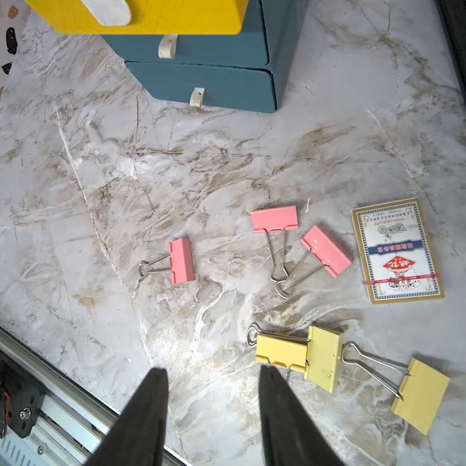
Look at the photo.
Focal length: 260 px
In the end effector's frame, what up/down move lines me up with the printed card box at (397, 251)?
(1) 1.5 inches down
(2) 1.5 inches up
1
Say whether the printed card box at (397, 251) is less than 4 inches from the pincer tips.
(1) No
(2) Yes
1
